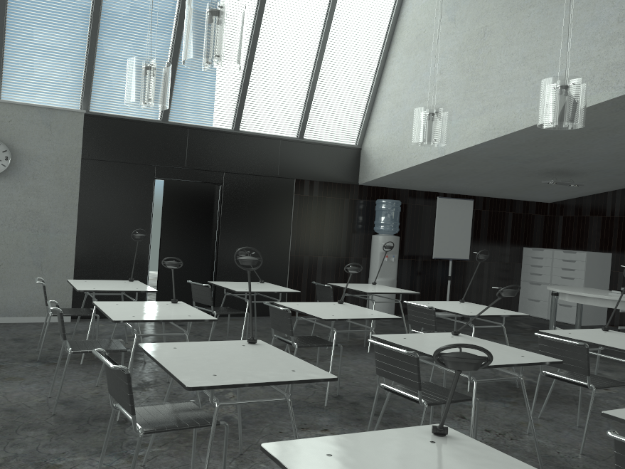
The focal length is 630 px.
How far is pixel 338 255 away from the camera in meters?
9.41

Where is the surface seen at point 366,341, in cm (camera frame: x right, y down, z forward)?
(63, 126, 743)

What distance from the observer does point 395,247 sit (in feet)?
30.6

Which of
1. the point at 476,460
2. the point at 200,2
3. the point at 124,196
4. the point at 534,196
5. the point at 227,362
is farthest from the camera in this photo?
the point at 534,196

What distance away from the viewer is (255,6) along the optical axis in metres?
8.12

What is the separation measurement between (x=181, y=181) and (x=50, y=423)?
4.60m

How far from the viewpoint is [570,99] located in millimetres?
4995

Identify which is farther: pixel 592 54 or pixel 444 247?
pixel 444 247

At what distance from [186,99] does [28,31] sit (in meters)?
1.99

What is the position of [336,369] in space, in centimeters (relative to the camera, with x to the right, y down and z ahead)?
(23, 126, 591)

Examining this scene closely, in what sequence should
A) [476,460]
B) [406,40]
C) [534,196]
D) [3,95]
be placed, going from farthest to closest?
[534,196] → [406,40] → [3,95] → [476,460]

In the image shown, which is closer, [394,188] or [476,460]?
[476,460]

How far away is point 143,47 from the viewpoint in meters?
7.68

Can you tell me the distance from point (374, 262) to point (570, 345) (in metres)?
5.31

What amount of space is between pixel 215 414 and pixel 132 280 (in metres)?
3.93

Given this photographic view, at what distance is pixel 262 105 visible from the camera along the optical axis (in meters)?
8.61

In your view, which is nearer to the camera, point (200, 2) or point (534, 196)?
point (200, 2)

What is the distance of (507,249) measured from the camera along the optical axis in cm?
1099

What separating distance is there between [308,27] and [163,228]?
3.33 metres

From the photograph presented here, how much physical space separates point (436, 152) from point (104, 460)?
5.77 m

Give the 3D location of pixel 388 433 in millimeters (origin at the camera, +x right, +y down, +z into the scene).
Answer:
(253, 660, 2106)

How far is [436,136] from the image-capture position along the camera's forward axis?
6.47 m

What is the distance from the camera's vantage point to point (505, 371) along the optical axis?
12.1ft
